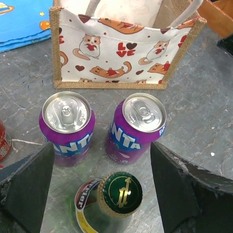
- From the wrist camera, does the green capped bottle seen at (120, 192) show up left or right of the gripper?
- My answer: right.
